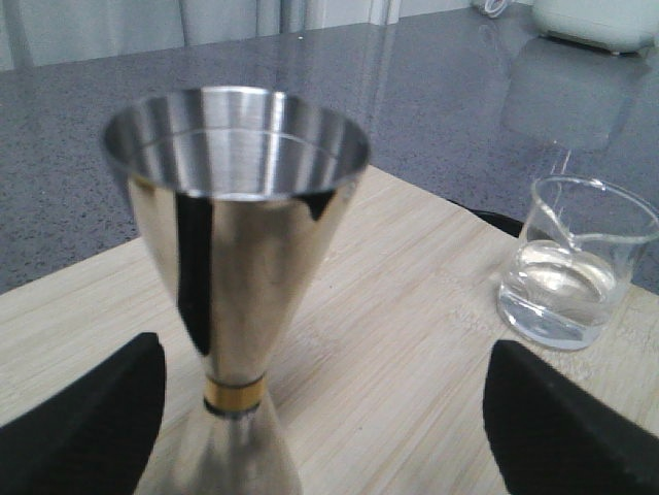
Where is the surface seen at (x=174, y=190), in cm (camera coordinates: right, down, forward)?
(-2.4, -0.6, 7.8)

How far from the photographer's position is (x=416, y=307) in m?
0.233

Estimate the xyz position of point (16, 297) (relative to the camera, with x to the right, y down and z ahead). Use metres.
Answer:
(-0.127, 0.028, 0.207)

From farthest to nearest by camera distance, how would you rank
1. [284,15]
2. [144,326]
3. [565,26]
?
1. [565,26]
2. [284,15]
3. [144,326]

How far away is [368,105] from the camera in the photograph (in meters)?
0.506

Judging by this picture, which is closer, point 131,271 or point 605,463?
point 605,463

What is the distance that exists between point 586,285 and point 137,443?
180 millimetres

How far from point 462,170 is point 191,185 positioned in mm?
329

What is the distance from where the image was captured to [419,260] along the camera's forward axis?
0.264 m

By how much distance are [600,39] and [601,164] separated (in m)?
0.493

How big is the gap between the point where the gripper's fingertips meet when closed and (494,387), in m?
0.037

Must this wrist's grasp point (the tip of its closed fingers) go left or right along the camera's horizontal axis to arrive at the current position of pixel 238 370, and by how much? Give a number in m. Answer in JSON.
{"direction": "left", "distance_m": 0.019}

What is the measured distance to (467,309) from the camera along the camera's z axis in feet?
0.776

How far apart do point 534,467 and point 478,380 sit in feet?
0.363

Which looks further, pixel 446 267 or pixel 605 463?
pixel 446 267

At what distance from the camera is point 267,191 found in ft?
0.386

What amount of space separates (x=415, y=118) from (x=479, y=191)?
5.61 inches

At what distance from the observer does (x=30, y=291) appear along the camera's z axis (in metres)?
0.211

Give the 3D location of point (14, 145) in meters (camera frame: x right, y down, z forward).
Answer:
(-0.217, -0.056, 0.353)

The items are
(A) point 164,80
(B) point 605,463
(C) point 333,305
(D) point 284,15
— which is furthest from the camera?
(D) point 284,15

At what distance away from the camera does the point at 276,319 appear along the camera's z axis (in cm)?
10.2

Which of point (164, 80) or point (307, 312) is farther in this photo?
point (164, 80)

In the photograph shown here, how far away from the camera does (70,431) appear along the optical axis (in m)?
0.074

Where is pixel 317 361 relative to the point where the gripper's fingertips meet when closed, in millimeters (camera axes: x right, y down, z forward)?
(-4, 20, 83)

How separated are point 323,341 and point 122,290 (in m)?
0.090

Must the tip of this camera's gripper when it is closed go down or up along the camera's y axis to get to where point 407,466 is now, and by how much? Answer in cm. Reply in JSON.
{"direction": "down", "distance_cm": 4.5}

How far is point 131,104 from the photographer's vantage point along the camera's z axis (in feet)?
1.444
